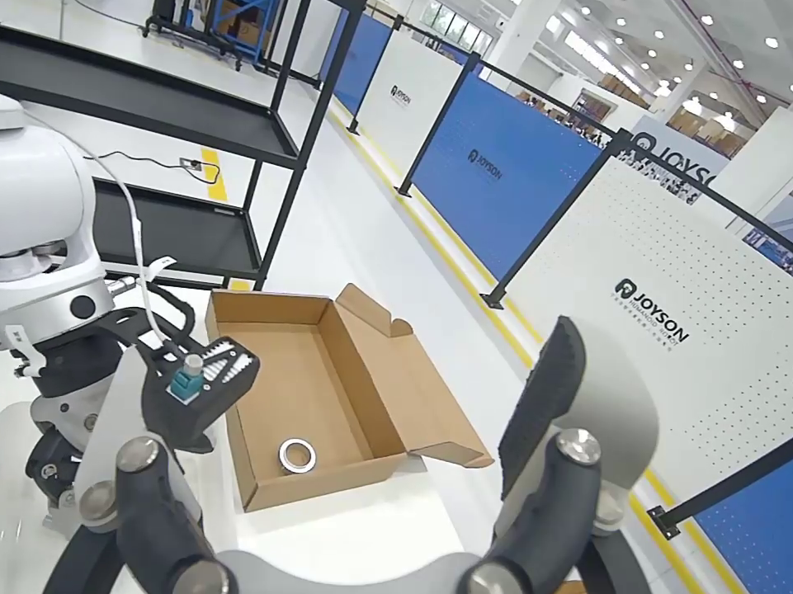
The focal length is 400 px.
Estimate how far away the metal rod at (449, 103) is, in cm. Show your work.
Real size: about 100.1 cm
Endpoints: (401, 194), (476, 53)
Apparent size = sqrt((476 - 401)^2 + (194 - 53)^2) = 160 px
Depth = focal length * real size / apparent size = 400 * 100.1 / 160 = 250.2 cm
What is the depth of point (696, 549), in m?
1.451
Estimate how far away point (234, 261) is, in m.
1.067
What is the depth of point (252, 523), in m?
0.447
